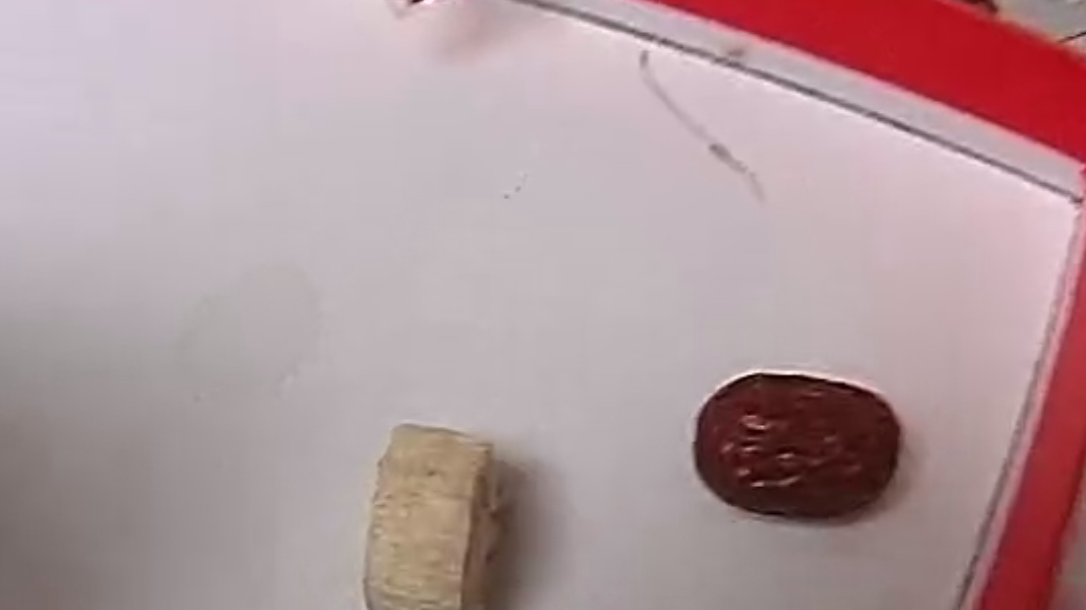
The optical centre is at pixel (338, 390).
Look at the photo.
Q1. What is the camera-relative position of the single date, in m, with the axes x right, y down, z forward?
A1. [0.055, 0.003, 0.155]

